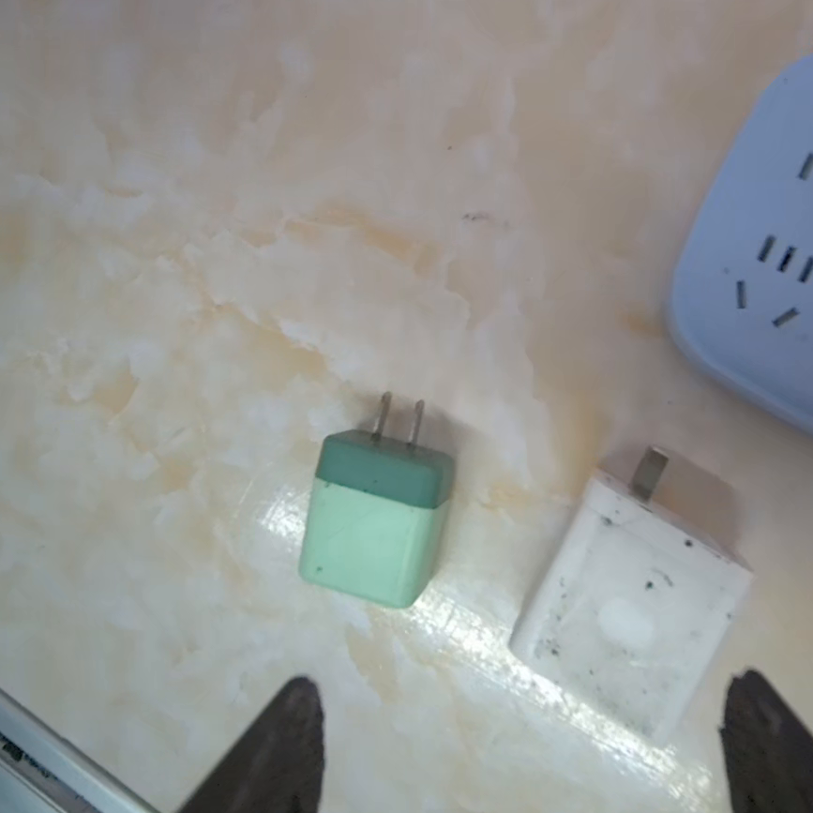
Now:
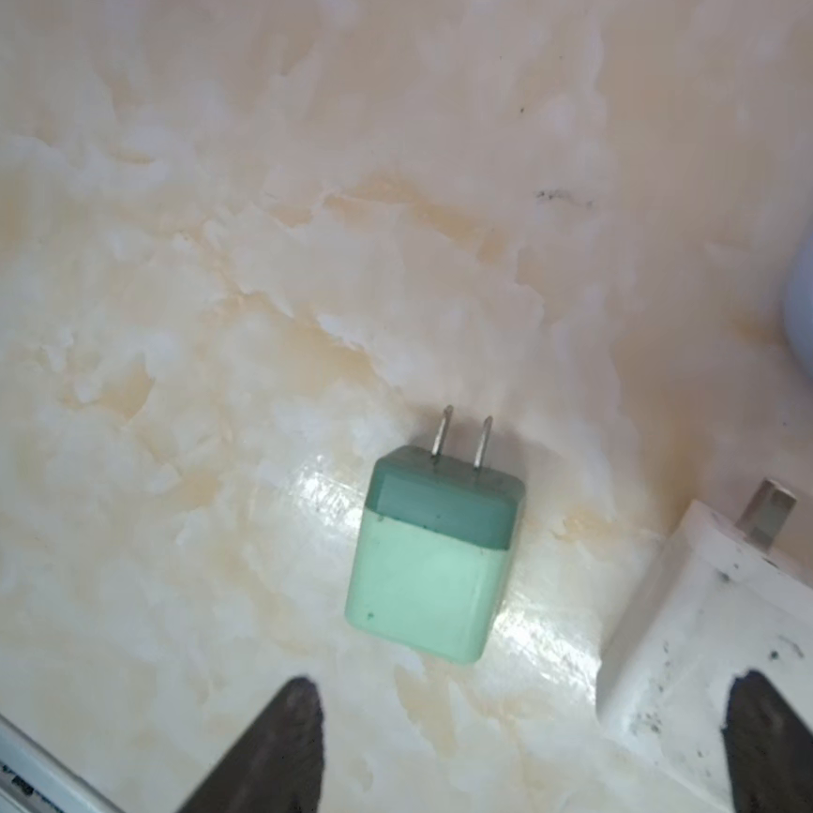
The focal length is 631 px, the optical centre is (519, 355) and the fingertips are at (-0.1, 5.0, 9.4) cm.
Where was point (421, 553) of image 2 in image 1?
[361, 512]
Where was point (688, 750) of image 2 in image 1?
[582, 669]
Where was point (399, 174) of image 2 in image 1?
[348, 202]
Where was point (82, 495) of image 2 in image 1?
[73, 483]
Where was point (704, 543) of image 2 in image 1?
[593, 496]
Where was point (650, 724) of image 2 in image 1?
[550, 648]
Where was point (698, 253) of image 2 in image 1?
[595, 263]
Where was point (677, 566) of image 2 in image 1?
[572, 517]
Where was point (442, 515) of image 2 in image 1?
[379, 480]
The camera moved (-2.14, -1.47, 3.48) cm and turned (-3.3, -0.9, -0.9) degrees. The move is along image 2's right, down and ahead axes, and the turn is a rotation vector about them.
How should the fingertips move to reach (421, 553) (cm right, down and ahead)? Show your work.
In image 1: (361, 512)
Lens distortion: small
With the camera's turn undone = (361, 512) rotated by (3.3, 0.9, 0.9) degrees = (371, 471)
Parallax in y = 471 − 553 = -82 px
Pixels from centre = 471 − 355 = 116 px
Depth = (focal length × move down − pixels from centre × move ahead) ÷ parallax = (631 × (-1.47) − 116 × 3.48) ÷ (-82) = (-927.57 − 403.68) ÷ (-82) = -1331.25 ÷ (-82) = 16.2 cm
Right of the camera ≈ -2.5 cm
Down from the camera ≈ 4.8 cm
Offset = (right, down, depth) − fingertips = (-2.5, 4.8, 16.2) − (-0.1, 5.0, 9.4) = (-2.4, -0.2, 6.8) cm
Is that point where the fingertips would close? no
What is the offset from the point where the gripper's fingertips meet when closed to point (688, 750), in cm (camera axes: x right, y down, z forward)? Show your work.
In image 1: (582, 669)
Lens distortion: small
With the camera's turn undone = (582, 669) rotated by (3.3, 0.9, 0.9) degrees = (586, 626)
Parallax in y = 626 − 750 = -124 px
Pixels from centre = 626 − 355 = 271 px
Depth = (focal length × move down − pixels from centre × move ahead) ÷ parallax = (631 × (-1.47) − 271 × 3.48) ÷ (-124) = (-927.57 − 943.08) ÷ (-124) = -1870.65 ÷ (-124) = 15.1 cm
Right of the camera ≈ 4.1 cm
Down from the camera ≈ 8.9 cm
Offset = (right, down, depth) − fingertips = (4.1, 8.9, 15.1) − (-0.1, 5.0, 9.4) = (4.2, 3.9, 5.7) cm
Is that point where the fingertips would close? no
